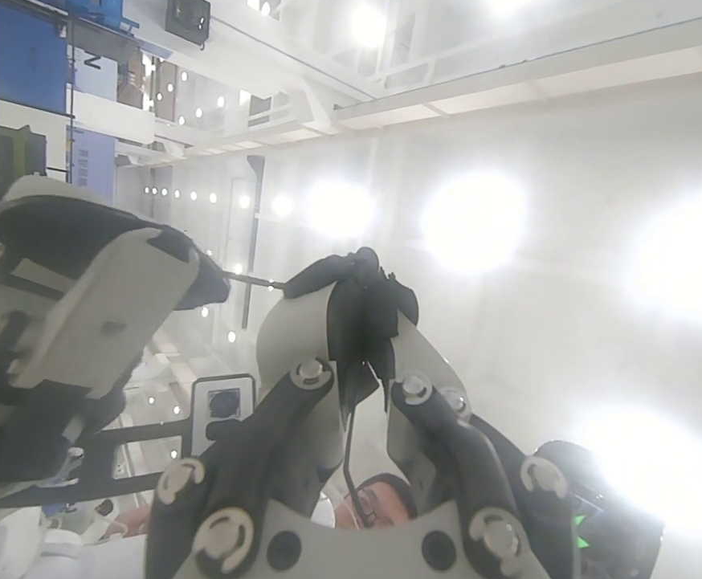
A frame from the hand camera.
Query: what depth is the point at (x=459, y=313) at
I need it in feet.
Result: 14
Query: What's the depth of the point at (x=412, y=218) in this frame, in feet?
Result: 16
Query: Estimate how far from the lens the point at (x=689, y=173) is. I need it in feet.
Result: 10
